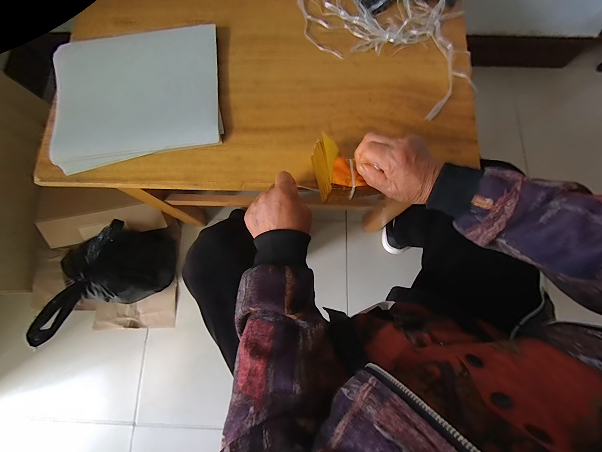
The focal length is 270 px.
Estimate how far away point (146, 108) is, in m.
0.410
